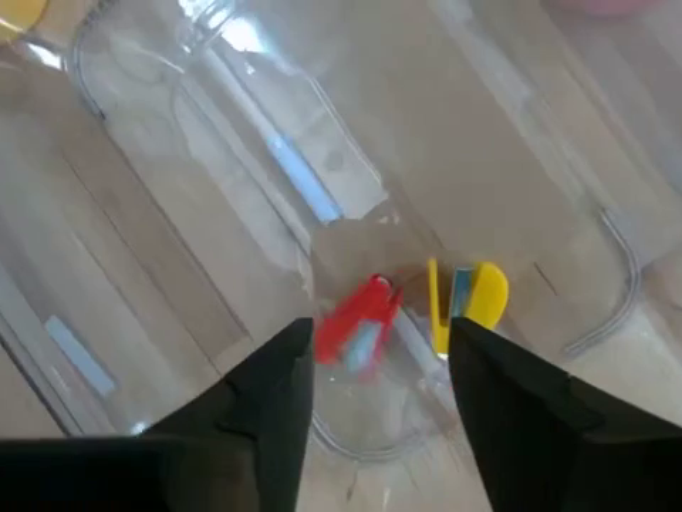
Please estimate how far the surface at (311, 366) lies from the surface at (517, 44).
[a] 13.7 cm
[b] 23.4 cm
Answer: [a] 13.7 cm
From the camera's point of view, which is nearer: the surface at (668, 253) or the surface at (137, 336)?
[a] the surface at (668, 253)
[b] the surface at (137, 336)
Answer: [a] the surface at (668, 253)
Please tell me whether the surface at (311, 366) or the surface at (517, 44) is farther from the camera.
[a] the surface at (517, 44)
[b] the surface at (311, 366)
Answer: [a] the surface at (517, 44)
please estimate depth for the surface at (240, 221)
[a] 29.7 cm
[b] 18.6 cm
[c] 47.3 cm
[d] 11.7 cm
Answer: [b] 18.6 cm
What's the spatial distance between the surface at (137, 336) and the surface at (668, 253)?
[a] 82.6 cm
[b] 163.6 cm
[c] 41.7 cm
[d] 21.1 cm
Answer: [d] 21.1 cm
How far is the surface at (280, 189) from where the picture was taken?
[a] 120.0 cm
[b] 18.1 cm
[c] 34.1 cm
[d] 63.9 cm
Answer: [b] 18.1 cm
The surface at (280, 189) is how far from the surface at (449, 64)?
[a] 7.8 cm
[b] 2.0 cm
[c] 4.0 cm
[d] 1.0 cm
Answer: [a] 7.8 cm
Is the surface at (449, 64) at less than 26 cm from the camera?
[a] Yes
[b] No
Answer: [a] Yes
